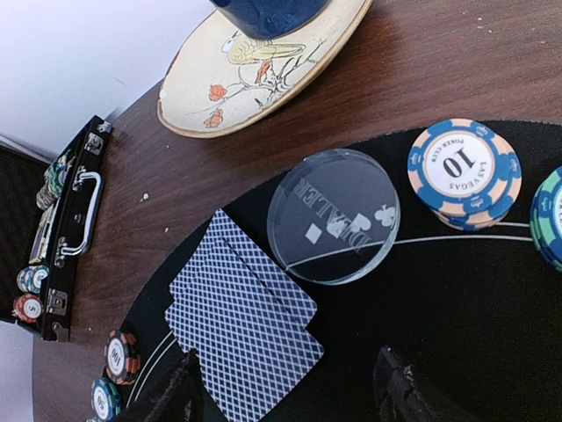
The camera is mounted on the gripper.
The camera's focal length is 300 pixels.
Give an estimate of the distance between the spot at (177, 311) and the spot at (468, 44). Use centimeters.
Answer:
22.4
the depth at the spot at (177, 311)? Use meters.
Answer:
0.159
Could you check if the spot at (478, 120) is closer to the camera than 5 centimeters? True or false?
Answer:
false
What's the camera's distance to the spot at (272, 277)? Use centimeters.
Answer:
13.4
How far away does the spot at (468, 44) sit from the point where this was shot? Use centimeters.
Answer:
12.5
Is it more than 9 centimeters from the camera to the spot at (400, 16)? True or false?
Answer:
true
